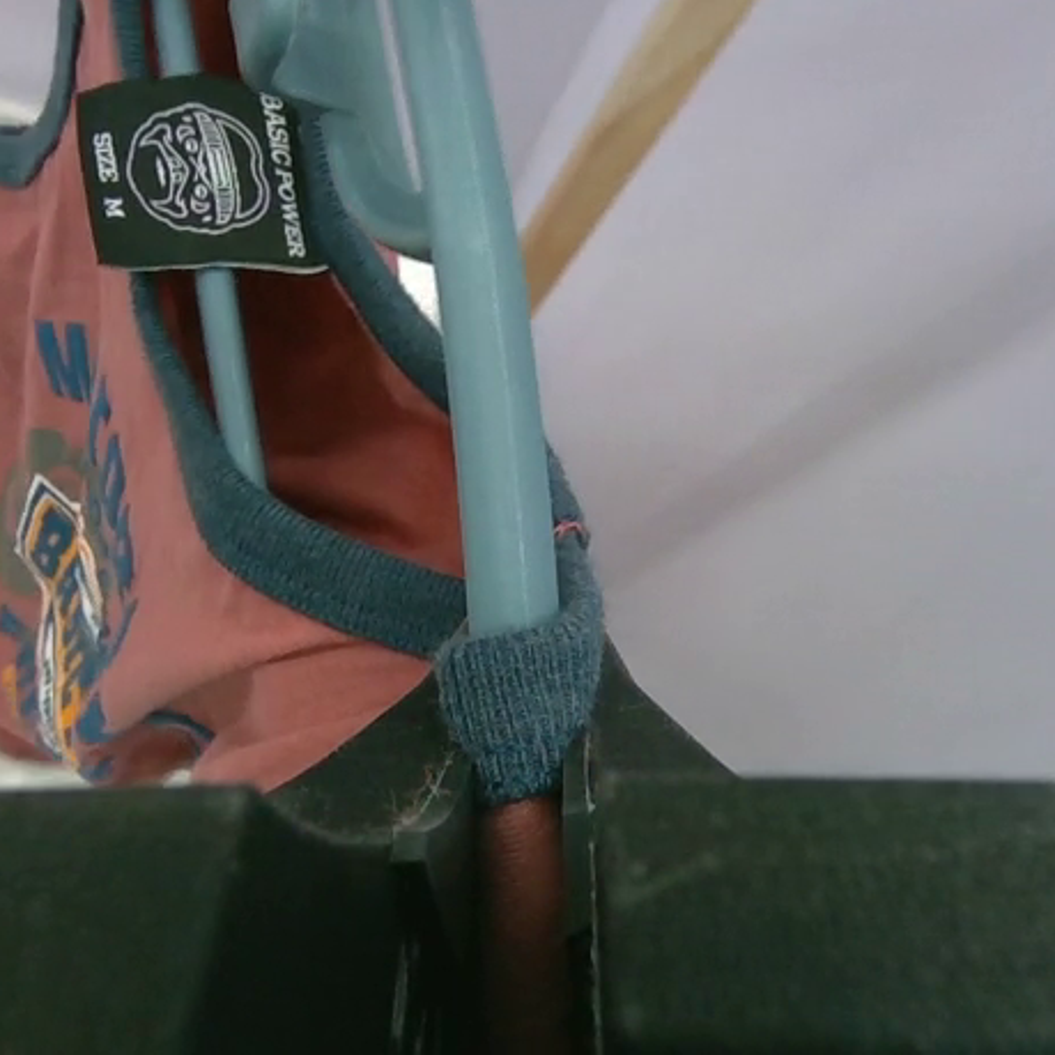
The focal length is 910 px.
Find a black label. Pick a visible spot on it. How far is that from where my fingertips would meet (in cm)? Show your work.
Where the fingertips would meet: at (537, 627), depth ~ 14.9 cm
Black label: at (191, 157), depth ~ 15.4 cm
Ahead = object depth - fingertip depth = 15.4 - 14.9 = 0.5 cm
Right of the fingertips ~ -6.0 cm
Down from the fingertips ~ -8.0 cm
Total distance = sqrt(ahead**2 + right**2 + down**2) = sqrt(0.5**2 + (-6.0)**2 + (-8.0)**2) = 10.0 cm
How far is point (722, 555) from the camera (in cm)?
45.5
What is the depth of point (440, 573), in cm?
14.1
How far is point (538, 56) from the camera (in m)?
0.602
